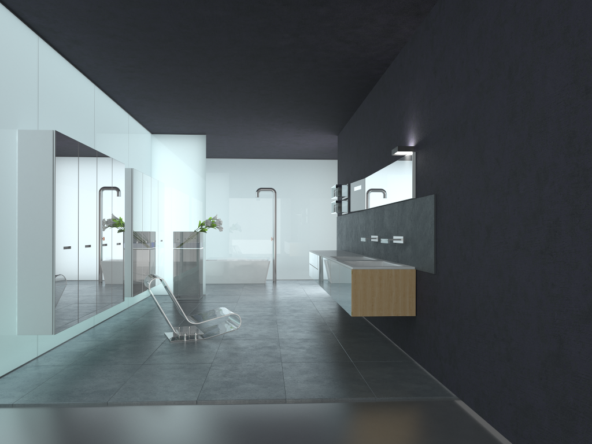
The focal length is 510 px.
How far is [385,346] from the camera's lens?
6.63 metres

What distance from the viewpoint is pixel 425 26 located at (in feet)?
18.1

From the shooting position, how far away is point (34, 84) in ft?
19.5

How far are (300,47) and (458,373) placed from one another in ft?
13.9

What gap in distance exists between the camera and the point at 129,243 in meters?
8.79

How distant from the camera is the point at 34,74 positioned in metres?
5.92

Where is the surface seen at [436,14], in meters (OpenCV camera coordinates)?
(1.41, -2.20, 5.17)

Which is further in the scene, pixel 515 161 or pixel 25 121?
pixel 25 121

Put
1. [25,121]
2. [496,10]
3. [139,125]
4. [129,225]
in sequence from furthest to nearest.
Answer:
[139,125], [129,225], [25,121], [496,10]

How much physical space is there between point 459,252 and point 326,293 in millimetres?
7949

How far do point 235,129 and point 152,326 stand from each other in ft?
17.1

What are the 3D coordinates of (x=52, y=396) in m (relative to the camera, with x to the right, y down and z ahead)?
(-2.18, 1.46, 4.58)

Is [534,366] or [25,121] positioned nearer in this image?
[534,366]

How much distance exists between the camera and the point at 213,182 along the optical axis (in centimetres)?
1588

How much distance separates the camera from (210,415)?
13.6ft

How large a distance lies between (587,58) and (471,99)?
155 centimetres

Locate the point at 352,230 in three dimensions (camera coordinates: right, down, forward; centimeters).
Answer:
(111, -4, 995)

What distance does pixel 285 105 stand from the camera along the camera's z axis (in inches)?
367

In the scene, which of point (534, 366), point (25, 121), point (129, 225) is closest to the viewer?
point (534, 366)

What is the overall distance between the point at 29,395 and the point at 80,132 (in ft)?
13.4

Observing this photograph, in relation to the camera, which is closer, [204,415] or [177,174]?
[204,415]

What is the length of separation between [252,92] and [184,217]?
449cm

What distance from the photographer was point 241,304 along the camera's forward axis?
10427 mm
